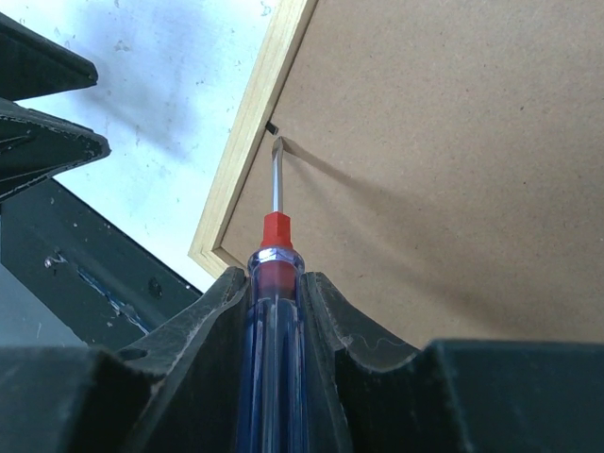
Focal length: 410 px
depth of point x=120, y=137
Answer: 28.3 centimeters
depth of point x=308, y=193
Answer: 21.1 centimeters
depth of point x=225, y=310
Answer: 9.9 centimeters
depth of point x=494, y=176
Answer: 16.8 centimeters
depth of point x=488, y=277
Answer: 17.9 centimeters
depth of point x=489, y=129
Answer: 16.6 centimeters
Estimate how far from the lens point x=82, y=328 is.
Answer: 36.4 centimeters
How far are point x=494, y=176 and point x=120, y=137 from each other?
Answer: 24.0 centimeters
